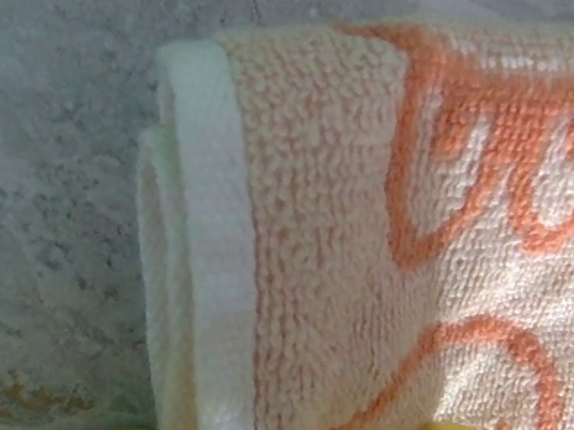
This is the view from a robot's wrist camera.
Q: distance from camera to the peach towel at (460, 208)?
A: 7.9 centimetres.
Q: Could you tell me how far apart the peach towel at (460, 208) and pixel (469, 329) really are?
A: 2.0 centimetres.
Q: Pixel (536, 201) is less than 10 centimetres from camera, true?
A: Yes.
